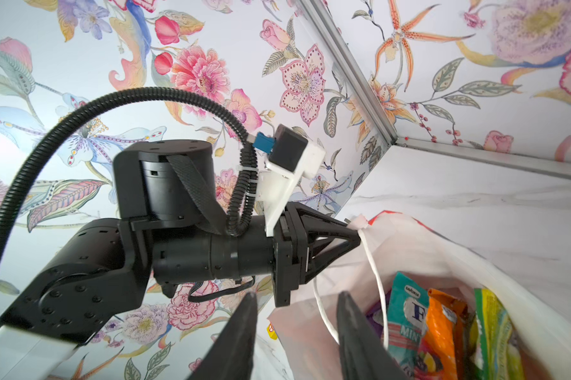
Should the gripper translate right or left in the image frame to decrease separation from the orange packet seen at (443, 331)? right
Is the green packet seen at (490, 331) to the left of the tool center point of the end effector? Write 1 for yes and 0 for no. 0
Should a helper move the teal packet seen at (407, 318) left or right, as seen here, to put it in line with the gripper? left
